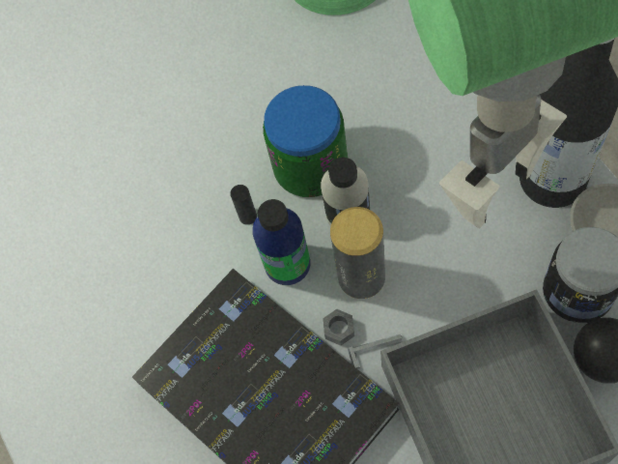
Report the depth value at the bottle located at x=281, y=243. Roughly is fine. Reply in plain English. -> From the viewpoint of this photo, the bottle located at x=281, y=243 is 977 millimeters away.
Say the depth of the jar located at x=586, y=275. Roughly is fine. Reply in plain English. -> The depth at the jar located at x=586, y=275 is 945 millimeters.
Not the pixel distance, the real one: how far is pixel x=575, y=396 from the jar located at x=586, y=275? Roughly is fine. Reply in plain English. -> A string stretched from pixel x=575, y=396 to the jar located at x=586, y=275 would measure 128 millimeters.
please estimate depth for pixel x=165, y=342
Roughly is fine. Reply in plain English. -> Pixel x=165, y=342 is at a depth of 1027 millimeters.
How far is pixel x=259, y=278 from where the picture was taken? Roughly is fine. Reply in plain English. -> Pixel x=259, y=278 lies at roughly 1078 millimeters from the camera.
Which has the larger distance to the camera, pixel x=579, y=460 or pixel x=138, y=88? Reply in plain English. -> Seen from the camera, of pixel x=579, y=460 and pixel x=138, y=88 the further one is pixel x=138, y=88.
